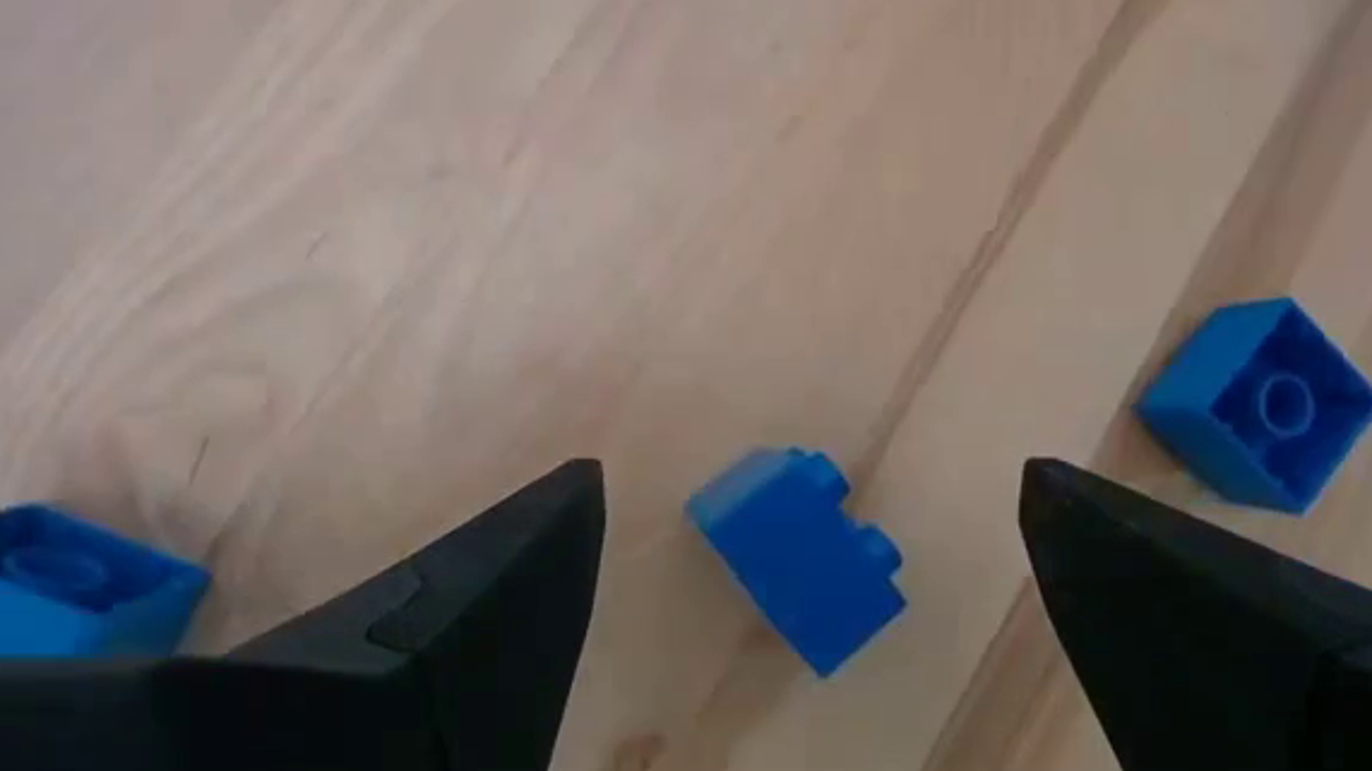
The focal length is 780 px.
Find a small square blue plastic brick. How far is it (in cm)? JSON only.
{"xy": [73, 592], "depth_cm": 11.4}
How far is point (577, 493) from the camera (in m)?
0.093
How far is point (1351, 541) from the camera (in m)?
0.185
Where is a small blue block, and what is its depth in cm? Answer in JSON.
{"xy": [1260, 407], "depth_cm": 15.5}
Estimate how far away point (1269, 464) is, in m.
0.158
